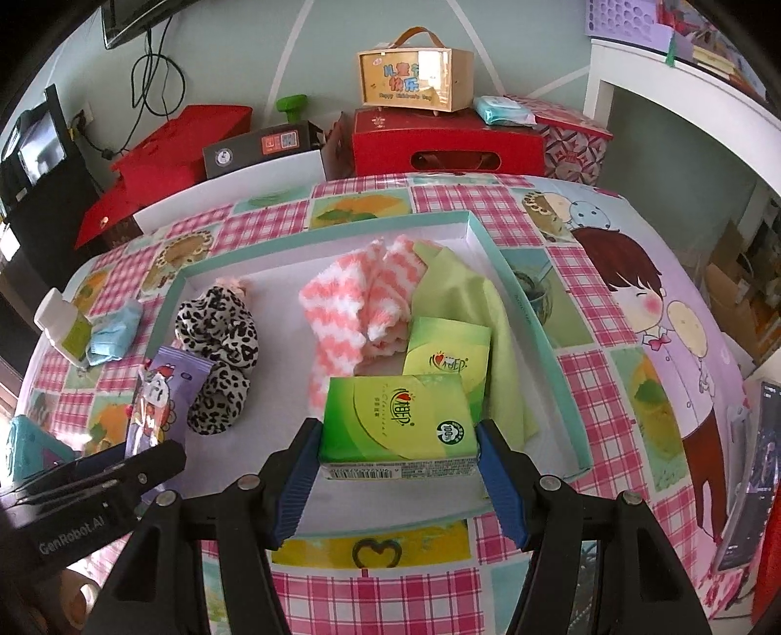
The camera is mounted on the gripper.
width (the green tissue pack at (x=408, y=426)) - 0.058 meters
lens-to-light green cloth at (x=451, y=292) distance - 0.183 meters
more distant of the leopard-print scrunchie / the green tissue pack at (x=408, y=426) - The leopard-print scrunchie
